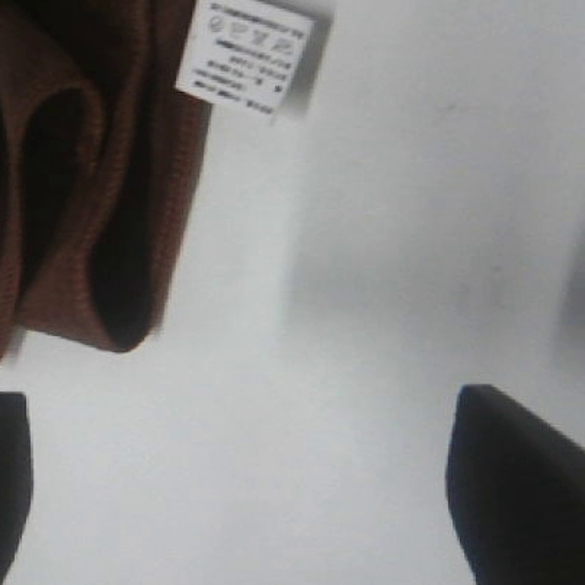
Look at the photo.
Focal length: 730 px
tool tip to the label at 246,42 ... 99 millimeters
